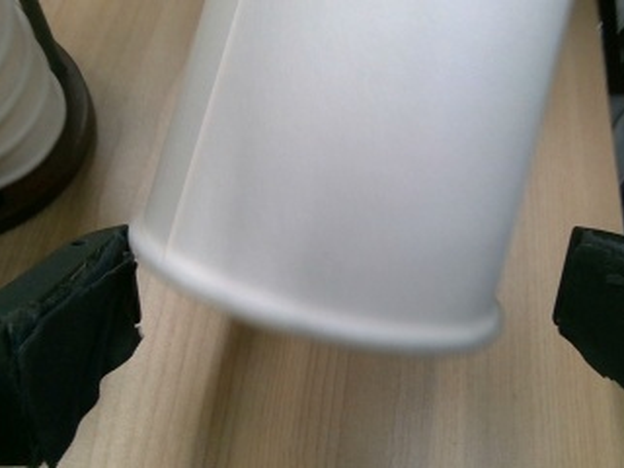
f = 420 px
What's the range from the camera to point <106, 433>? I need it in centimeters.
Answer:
15.0 cm
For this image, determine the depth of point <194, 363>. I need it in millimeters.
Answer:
163 mm
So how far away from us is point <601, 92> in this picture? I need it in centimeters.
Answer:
25.3 cm
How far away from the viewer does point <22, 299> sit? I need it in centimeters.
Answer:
6.0 cm
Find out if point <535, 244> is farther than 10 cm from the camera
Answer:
yes
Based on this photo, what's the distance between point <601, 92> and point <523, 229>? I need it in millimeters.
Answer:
114 mm
